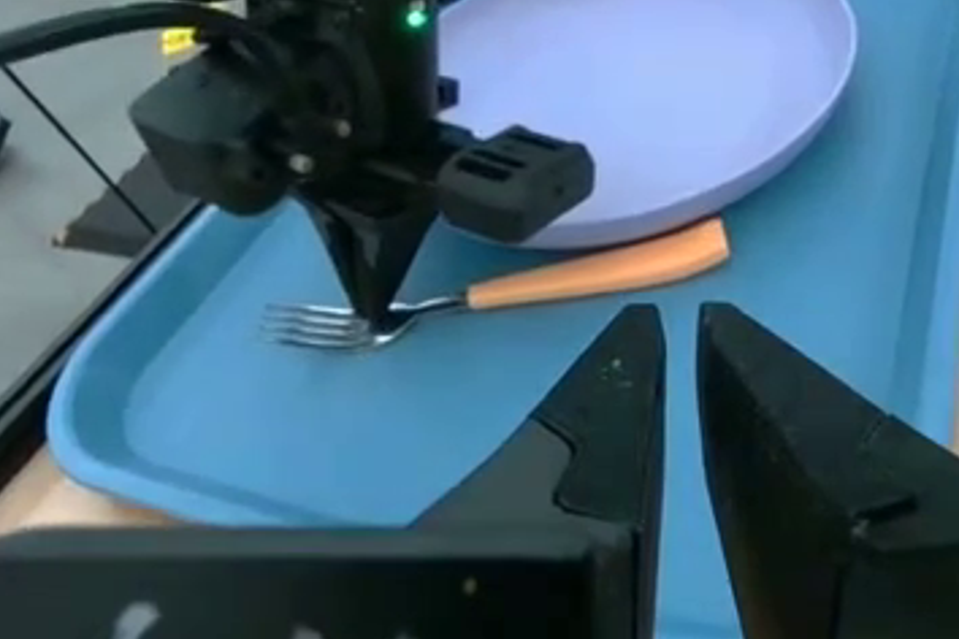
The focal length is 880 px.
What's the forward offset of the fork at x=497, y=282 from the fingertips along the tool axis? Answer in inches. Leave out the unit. 9.7
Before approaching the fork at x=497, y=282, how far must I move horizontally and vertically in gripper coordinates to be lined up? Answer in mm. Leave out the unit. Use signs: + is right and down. -54, 105
